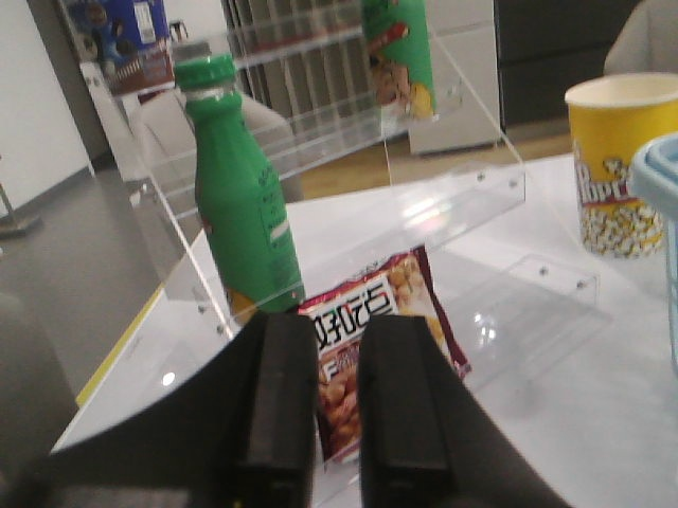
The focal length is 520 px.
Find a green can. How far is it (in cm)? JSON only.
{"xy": [396, 29], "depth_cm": 50.6}
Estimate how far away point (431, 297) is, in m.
0.434
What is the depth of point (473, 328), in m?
0.529
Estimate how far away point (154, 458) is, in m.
0.064
